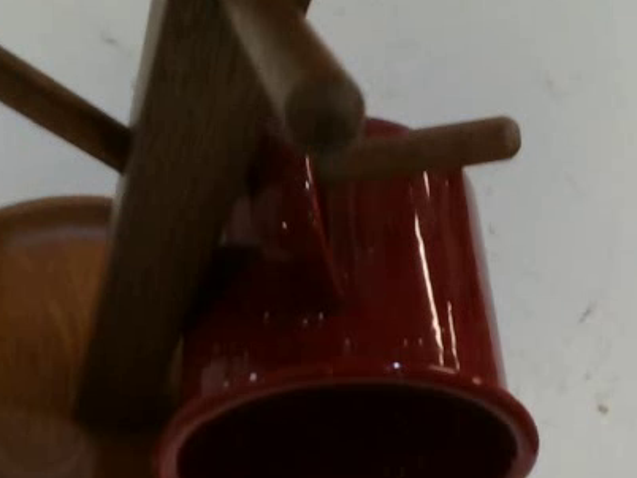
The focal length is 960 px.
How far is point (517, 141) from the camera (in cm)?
20.2
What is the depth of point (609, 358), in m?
0.420
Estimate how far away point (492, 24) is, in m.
0.497
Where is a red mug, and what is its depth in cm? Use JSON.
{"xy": [349, 404], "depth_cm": 31.1}
